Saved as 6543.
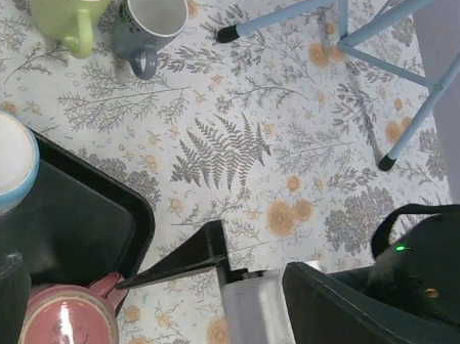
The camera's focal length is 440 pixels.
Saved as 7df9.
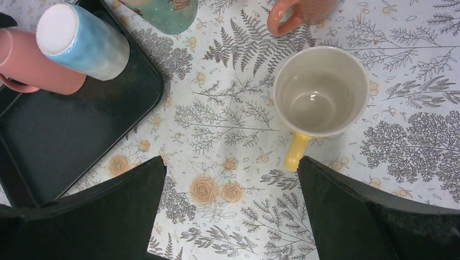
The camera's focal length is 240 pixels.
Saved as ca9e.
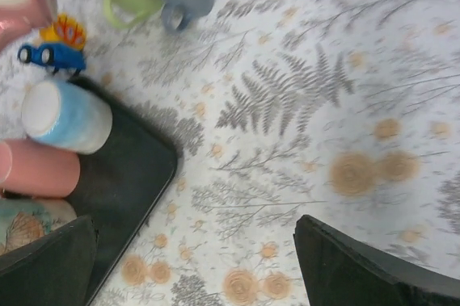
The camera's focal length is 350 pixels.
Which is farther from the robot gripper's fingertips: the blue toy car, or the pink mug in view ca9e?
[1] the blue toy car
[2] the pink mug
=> 1
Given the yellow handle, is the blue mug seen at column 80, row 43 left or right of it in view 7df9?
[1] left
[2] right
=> 1
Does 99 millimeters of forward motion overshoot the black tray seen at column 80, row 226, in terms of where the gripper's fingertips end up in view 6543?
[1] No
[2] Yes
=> 1
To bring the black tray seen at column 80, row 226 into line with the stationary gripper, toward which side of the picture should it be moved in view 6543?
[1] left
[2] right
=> 2
